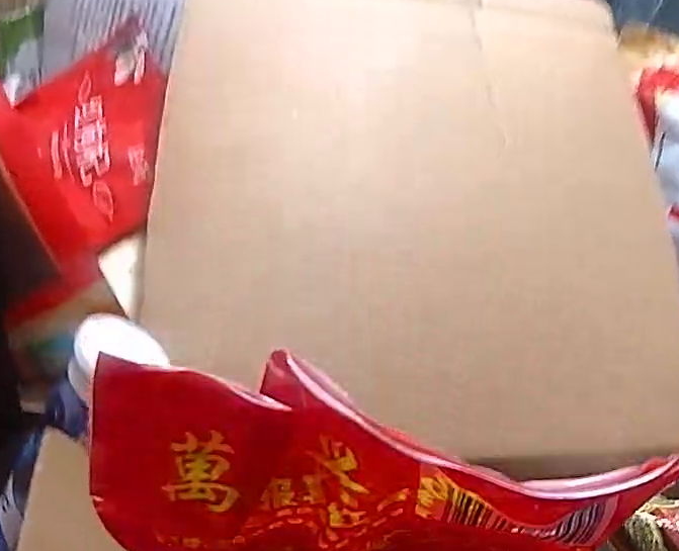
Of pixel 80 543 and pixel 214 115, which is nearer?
pixel 80 543

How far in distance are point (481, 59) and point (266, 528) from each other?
256mm

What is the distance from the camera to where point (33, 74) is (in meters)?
0.38

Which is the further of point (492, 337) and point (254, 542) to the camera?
point (492, 337)

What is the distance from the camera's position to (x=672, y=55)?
0.33 meters

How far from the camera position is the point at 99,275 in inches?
8.52

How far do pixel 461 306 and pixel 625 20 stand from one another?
1981 millimetres

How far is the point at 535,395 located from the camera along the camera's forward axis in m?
0.22

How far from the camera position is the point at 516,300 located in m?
0.24

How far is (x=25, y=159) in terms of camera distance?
19.1cm

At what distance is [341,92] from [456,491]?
0.21 m

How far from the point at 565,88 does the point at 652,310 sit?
0.386 ft

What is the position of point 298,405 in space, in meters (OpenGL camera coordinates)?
(-0.005, -0.017, -0.080)

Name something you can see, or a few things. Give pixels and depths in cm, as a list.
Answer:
- open cardboard box [422,222]: 24.1 cm

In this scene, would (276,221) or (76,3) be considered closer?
(276,221)

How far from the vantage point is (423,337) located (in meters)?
0.22

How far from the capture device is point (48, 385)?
22.2cm

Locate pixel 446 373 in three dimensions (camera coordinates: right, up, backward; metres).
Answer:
(0.039, -0.035, -0.220)
